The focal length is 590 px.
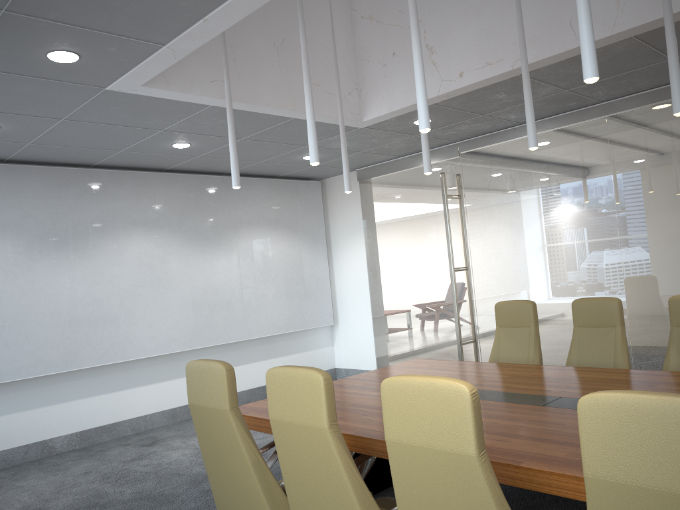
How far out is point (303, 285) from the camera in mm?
9679

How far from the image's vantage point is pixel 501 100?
20.6 feet

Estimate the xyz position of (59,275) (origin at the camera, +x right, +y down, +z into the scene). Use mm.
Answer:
(-3362, 251, 7056)

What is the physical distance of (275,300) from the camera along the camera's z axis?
364 inches

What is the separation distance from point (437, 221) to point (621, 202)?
2585mm

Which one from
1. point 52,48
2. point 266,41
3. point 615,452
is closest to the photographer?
point 615,452

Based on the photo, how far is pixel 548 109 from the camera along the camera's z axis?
687cm

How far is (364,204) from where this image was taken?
9.59 metres

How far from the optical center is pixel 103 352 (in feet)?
24.1

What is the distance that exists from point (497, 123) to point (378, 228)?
9.04ft

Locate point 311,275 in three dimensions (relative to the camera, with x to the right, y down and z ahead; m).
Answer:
(-0.47, 0.35, 9.83)

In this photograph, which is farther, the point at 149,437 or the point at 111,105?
the point at 149,437

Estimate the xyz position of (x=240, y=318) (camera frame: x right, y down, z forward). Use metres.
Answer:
(-1.49, 0.94, 8.77)

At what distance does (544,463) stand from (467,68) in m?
4.00

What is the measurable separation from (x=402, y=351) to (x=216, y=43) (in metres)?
5.53

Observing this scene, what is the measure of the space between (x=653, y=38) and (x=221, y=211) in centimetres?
592

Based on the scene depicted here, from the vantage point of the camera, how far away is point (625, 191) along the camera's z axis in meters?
6.66

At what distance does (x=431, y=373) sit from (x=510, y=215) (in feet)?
11.0

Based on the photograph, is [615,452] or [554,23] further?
[554,23]

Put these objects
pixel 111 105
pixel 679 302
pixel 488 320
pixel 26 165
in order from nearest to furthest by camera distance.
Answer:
1. pixel 679 302
2. pixel 111 105
3. pixel 26 165
4. pixel 488 320

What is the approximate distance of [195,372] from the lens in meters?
3.42

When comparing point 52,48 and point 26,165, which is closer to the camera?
point 52,48

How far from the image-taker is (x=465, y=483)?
2140 millimetres
